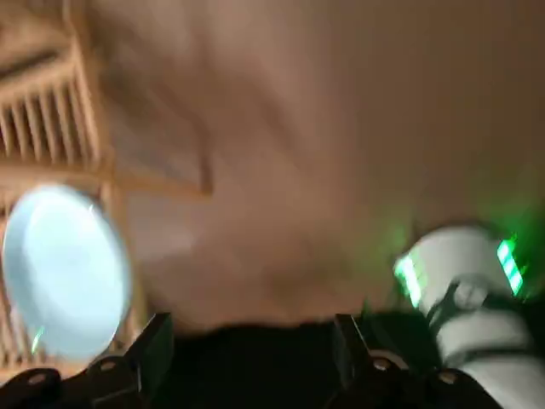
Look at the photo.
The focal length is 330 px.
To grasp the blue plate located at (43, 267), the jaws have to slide left.
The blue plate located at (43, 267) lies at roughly thirty-nine centimetres from the camera.
